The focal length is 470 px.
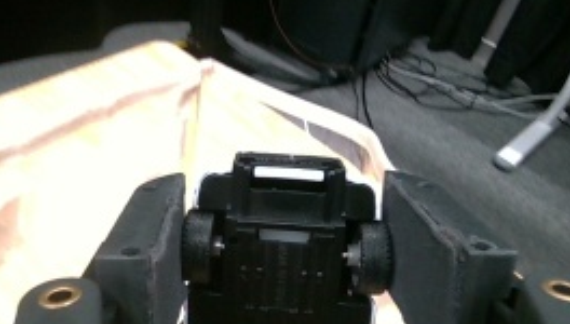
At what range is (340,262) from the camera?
9.3 cm

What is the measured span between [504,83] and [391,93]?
478 mm

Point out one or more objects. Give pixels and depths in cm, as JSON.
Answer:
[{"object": "small black toy car", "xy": [277, 294], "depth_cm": 9.4}]

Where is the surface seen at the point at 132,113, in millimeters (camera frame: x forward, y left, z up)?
(252, 84, 27)

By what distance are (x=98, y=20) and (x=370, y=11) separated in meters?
0.883

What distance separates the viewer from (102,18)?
1.525m

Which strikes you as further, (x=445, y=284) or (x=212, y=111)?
(x=212, y=111)

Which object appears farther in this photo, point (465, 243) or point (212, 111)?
point (212, 111)

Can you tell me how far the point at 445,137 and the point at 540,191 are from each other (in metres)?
0.328

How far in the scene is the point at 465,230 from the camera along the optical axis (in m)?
0.078

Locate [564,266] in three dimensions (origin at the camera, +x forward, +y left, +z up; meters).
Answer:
(1.311, -0.745, -0.282)

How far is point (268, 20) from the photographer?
1586 mm

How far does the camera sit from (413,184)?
9.5cm

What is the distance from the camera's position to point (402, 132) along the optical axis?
5.316 feet

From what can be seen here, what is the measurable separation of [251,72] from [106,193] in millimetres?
1448

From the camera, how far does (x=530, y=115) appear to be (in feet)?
6.036

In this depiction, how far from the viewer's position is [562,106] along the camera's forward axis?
1.668m

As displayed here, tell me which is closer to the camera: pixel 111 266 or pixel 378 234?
pixel 111 266
